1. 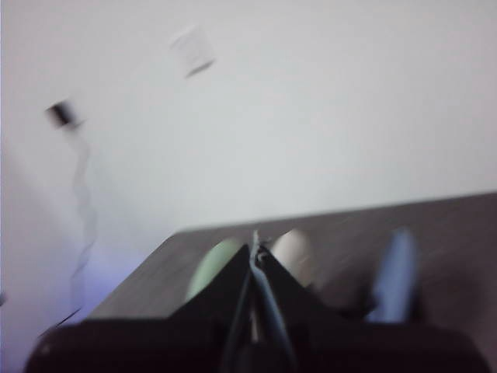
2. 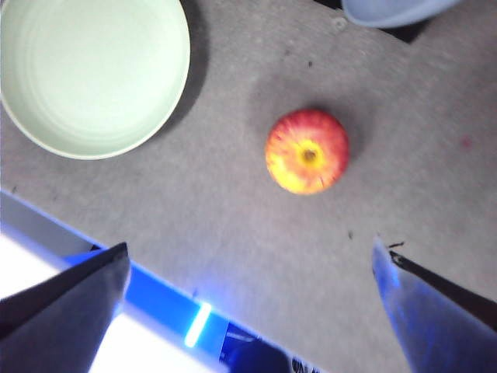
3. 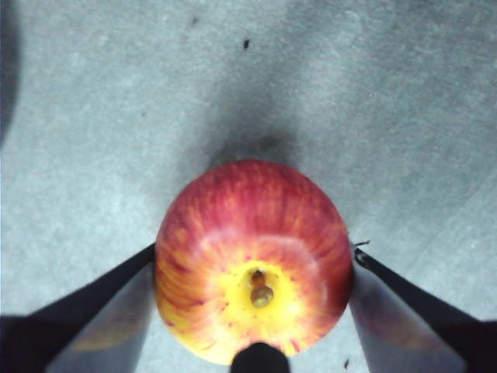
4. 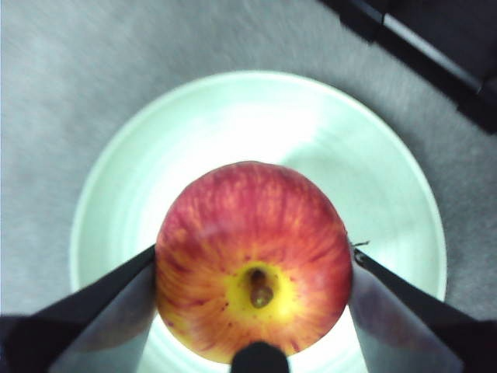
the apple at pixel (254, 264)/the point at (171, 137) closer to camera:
the apple at pixel (254, 264)
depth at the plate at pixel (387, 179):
183 mm
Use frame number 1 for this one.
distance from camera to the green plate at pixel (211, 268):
582 mm
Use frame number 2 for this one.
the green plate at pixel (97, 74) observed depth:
348 mm
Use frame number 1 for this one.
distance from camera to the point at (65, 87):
1064 mm
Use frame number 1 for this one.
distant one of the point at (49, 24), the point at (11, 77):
the point at (11, 77)
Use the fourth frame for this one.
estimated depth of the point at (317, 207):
110 mm
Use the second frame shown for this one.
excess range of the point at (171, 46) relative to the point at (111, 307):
247 mm
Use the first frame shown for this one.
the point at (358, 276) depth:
658 mm
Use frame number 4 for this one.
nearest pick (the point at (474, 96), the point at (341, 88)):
the point at (474, 96)
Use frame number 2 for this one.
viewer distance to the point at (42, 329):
64 mm
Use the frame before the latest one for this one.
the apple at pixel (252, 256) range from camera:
102 mm
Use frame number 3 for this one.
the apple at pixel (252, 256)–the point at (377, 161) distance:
93 mm
